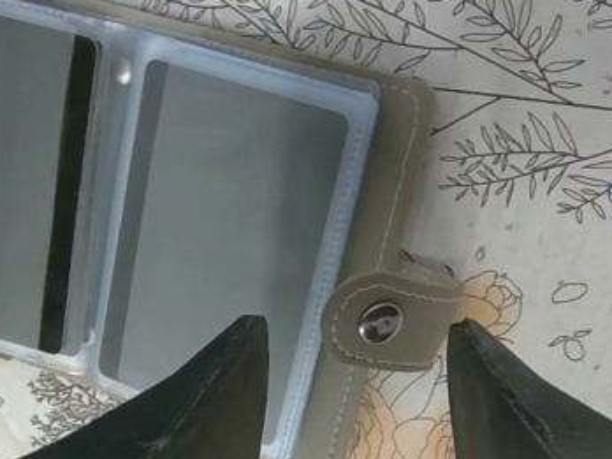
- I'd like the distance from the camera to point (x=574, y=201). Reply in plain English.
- Somewhere near 6.6 inches.
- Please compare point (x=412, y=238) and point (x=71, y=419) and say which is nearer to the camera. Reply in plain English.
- Point (x=412, y=238).
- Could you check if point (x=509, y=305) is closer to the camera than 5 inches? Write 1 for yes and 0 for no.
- 0
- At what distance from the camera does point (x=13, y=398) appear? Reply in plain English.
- 9.1 inches, roughly.
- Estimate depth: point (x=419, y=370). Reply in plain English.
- It's about 7.4 inches away.
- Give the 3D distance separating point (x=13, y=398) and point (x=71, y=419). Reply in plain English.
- My estimate is 0.8 inches.
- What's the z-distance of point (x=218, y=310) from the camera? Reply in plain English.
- 7.5 inches from the camera.
